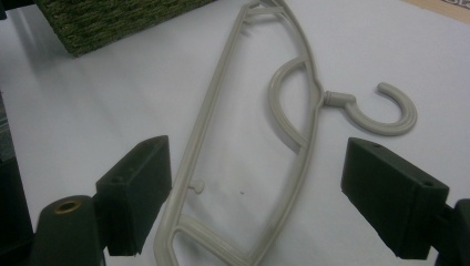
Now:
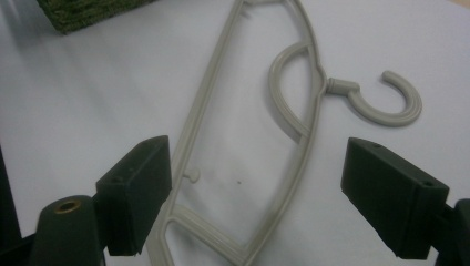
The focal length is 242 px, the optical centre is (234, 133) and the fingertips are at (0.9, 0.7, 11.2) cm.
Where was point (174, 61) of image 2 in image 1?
[179, 78]
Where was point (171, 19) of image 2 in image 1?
[177, 40]
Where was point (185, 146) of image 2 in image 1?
[190, 159]
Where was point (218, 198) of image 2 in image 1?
[222, 208]
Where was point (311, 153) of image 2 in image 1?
[311, 163]
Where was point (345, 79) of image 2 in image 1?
[341, 91]
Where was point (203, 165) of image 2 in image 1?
[207, 177]
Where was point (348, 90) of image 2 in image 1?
[345, 102]
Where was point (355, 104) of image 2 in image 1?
[352, 115]
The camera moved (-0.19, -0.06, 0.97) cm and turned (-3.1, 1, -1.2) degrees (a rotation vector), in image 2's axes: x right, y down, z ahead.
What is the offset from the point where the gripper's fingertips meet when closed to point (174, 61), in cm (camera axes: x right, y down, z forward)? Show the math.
Same point in image 1: (179, 78)
Lens distortion: small
Without the rotation = (179, 78) rotated by (3.1, -1, 1.2) degrees = (175, 63)
Disparity in y = 63 − 61 = 2 px, too small to triangulate
Estimated depth ≈ 24.6 cm
Right of the camera = (x − centre x) × depth ÷ focal length = (174 − 234) × 24.6 ÷ 242 = -6.1 cm
Down from the camera = (y − centre y) × depth ÷ focal length = (61 − 133) × 24.6 ÷ 242 = -7.3 cm
Offset = (right, down, depth) − fingertips = (-6.1, -7.3, 24.6) − (0.9, 0.7, 11.2) = (-7.0, -8.0, 13.4) cm
Between the fingers? no
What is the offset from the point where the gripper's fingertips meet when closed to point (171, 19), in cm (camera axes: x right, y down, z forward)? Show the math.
Same point in image 1: (177, 40)
Lens distortion: small
Without the rotation = (177, 40) rotated by (3.1, -1, 1.2) degrees = (173, 23)
Disparity in y = 23 − 19 = 4 px, too small to triangulate
Estimated depth ≈ 28.9 cm
Right of the camera = (x − centre x) × depth ÷ focal length = (171 − 234) × 28.9 ÷ 242 = -7.5 cm
Down from the camera = (y − centre y) × depth ÷ focal length = (19 − 133) × 28.9 ÷ 242 = -13.6 cm
Offset = (right, down, depth) − fingertips = (-7.5, -13.6, 28.9) − (0.9, 0.7, 11.2) = (-8.4, -14.3, 17.7) cm
Between the fingers? no
